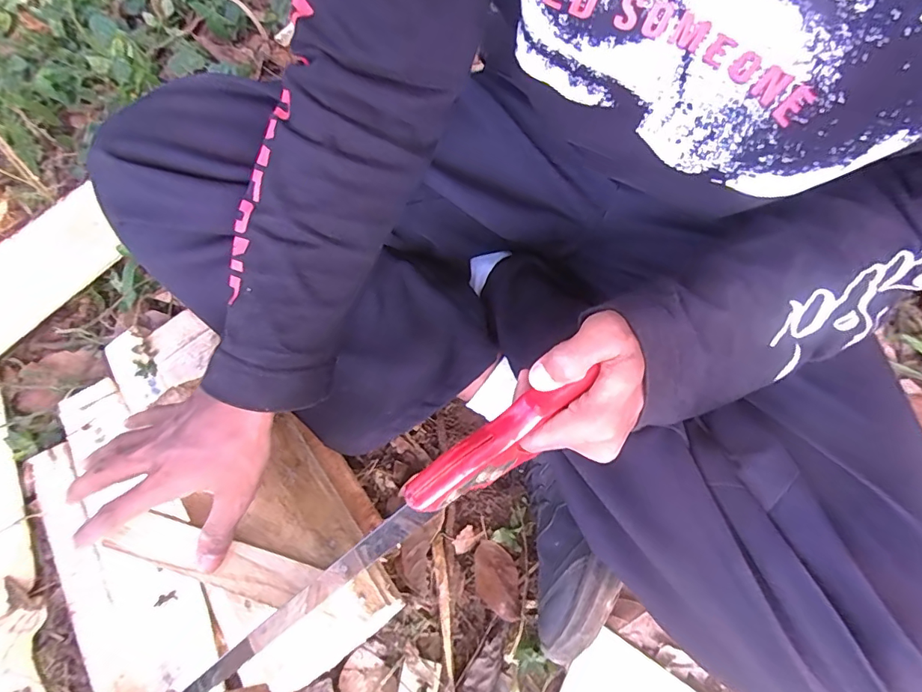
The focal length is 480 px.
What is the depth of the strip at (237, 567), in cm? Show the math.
Endpoints: (122, 528), (301, 590)
Physical size ≈ 13.3 cm
Apparent size = √((301 − 122)² + (590 − 528)²) = 189 px
Depth = focal length × physical size ÷ apparent size = 480 × 13.3 ÷ 189 = 33.8 cm
